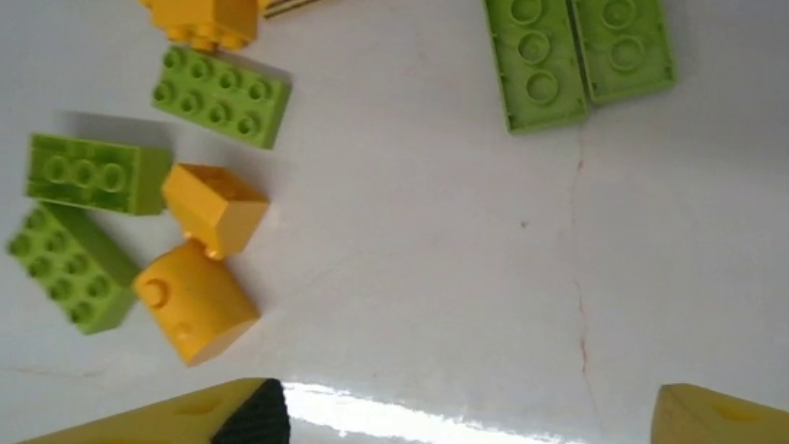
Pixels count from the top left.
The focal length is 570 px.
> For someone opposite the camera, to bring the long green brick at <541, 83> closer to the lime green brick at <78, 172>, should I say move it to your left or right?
right
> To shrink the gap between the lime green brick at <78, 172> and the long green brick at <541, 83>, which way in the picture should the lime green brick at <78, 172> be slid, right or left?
right
